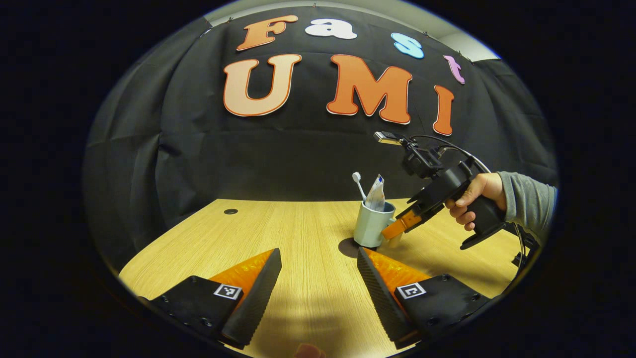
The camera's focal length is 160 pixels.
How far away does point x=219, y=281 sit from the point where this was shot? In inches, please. 2.8 in
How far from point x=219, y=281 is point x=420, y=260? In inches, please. 15.3 in
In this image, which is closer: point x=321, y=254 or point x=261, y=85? point x=321, y=254
